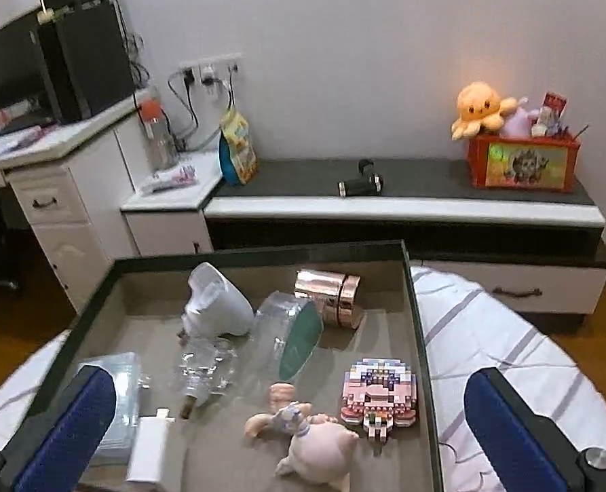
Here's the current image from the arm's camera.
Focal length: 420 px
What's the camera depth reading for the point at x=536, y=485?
0.066 meters.
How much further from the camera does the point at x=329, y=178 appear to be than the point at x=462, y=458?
1.040 meters.
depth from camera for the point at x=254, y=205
1.189 meters.
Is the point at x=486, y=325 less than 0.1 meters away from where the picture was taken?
No.
